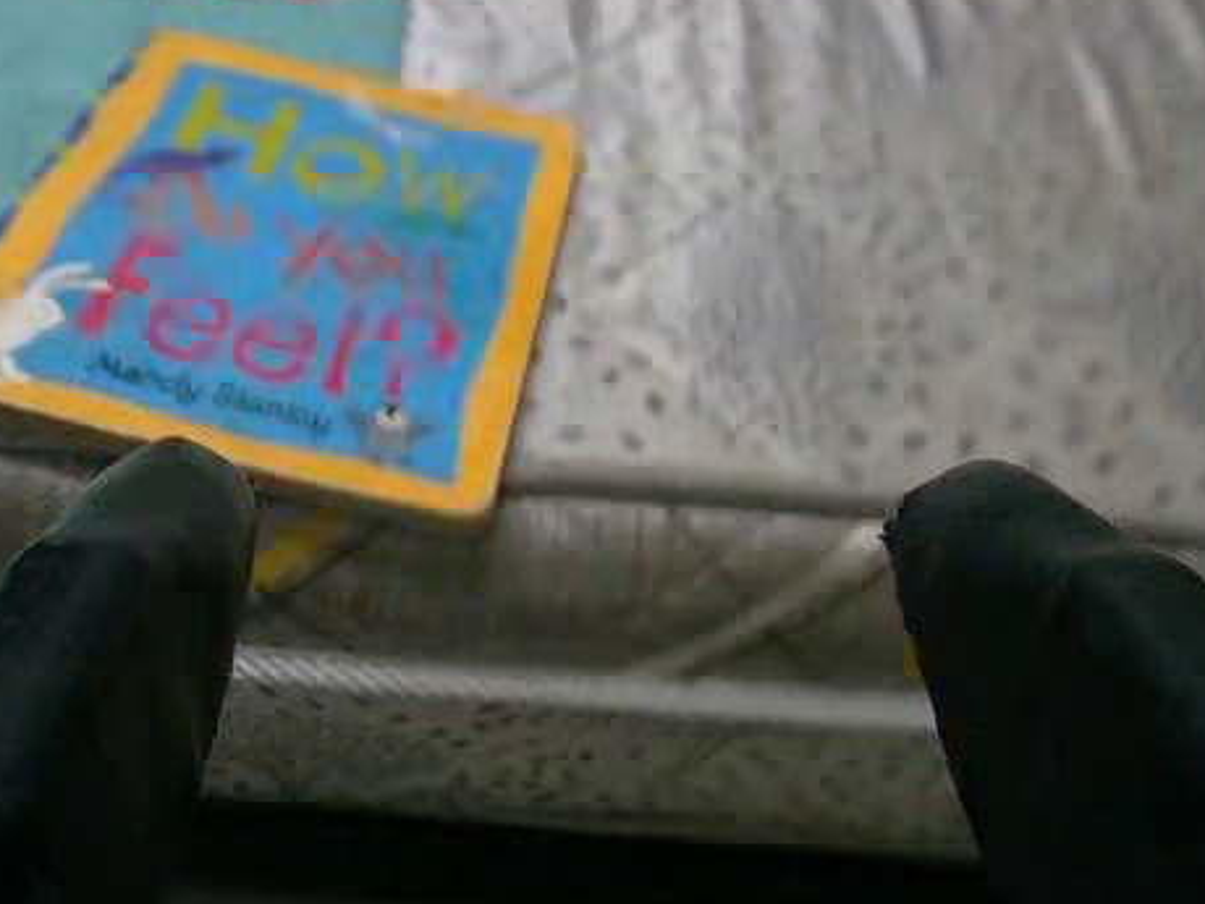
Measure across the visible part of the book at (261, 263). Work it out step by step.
True size ≈ 17.1 cm
Opposite edges: (19, 204), (536, 330)
Size in the image = √((536 − 19)² + (330 − 204)²) = 532 px
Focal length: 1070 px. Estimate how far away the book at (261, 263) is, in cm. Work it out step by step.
Depth = focal length × true size ÷ size in the image = 1070 × 17.1 ÷ 532 = 34.4 cm
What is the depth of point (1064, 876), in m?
0.074
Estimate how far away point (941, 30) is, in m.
0.475
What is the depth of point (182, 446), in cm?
9.8
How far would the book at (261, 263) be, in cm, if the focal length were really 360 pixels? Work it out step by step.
Depth = focal length × true size ÷ size in the image = 360 × 17.1 ÷ 532 = 11.6 cm
